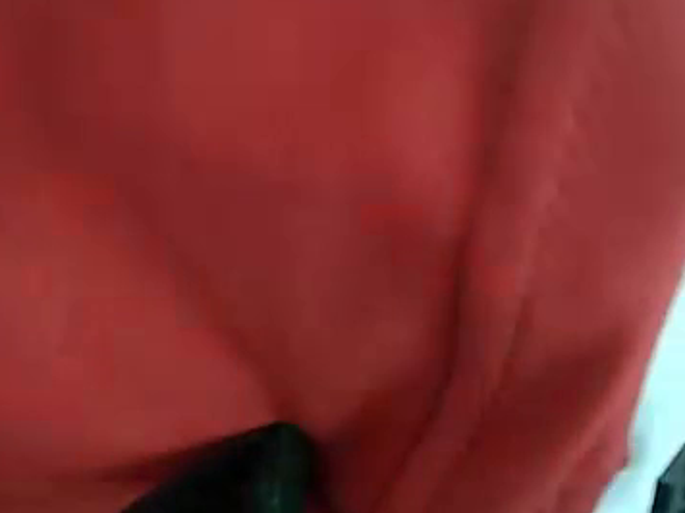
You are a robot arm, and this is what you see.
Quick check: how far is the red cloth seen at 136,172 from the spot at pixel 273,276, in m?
approximately 0.022 meters

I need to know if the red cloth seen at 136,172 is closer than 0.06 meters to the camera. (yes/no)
no

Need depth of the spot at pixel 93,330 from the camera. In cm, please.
approximately 11.9 centimeters

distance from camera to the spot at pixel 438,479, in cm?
approximately 12.2 centimeters

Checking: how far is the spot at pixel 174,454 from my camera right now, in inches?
approximately 5.0 inches

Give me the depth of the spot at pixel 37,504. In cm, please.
approximately 12.9 centimeters

